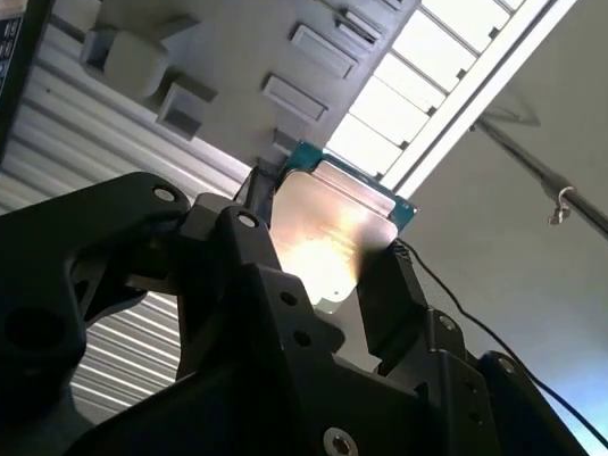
Find which of the spot at (330,441) and the spot at (56,85) lies farther from the camera.
Options: the spot at (56,85) | the spot at (330,441)
the spot at (56,85)
Next: depth of the spot at (178,170) minus depth of the spot at (392,358).
Options: 15 cm | 32 cm
32 cm
depth from camera for the spot at (132,371)
Options: 27 cm | 6 cm | 59 cm | 12 cm
59 cm
